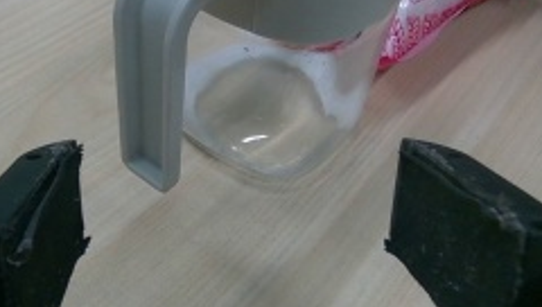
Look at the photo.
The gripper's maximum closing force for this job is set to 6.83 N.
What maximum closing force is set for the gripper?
6.83 N

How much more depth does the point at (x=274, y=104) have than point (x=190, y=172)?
31mm.

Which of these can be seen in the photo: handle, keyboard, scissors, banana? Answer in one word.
Handle

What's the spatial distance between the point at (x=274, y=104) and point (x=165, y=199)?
71mm.

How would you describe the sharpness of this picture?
The picture is somewhat soft and low in resolution.

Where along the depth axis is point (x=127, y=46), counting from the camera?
128mm.

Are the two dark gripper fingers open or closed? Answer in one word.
Open

